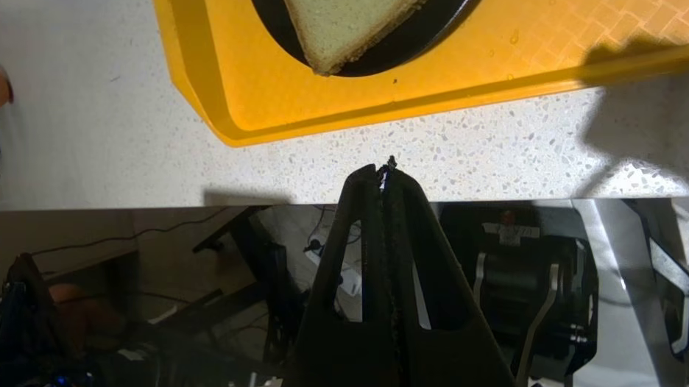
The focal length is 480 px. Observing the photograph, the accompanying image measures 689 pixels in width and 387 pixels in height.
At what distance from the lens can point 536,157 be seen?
26.4 centimetres

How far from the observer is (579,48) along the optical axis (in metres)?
0.237

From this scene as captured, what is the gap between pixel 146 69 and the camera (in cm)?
45.8

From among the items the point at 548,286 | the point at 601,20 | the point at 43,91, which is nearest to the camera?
the point at 601,20

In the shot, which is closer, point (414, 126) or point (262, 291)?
point (414, 126)

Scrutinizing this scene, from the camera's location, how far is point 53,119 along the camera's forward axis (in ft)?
1.997

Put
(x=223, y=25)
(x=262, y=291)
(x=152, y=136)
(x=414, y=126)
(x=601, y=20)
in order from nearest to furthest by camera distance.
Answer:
(x=601, y=20) → (x=414, y=126) → (x=223, y=25) → (x=152, y=136) → (x=262, y=291)

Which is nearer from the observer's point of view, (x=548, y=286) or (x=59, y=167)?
(x=59, y=167)

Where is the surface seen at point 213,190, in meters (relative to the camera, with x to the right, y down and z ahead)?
(-0.123, -0.002, 0.447)

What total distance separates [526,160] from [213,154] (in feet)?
0.907

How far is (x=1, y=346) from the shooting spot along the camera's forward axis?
546 mm

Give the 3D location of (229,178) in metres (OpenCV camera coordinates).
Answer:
(-0.104, -0.013, 0.428)

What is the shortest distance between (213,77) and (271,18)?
0.092 metres

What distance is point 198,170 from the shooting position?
452mm

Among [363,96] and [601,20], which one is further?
[363,96]

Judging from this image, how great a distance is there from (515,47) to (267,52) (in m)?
0.184

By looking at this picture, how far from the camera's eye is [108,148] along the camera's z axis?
54.4cm

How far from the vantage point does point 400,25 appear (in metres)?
0.282

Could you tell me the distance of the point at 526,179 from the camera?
10.63 inches

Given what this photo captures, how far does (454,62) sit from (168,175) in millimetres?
327

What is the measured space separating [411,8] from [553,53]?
0.081 meters

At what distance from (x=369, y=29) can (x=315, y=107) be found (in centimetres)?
7.8

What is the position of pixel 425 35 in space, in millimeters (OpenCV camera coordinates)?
(46, -90, 275)
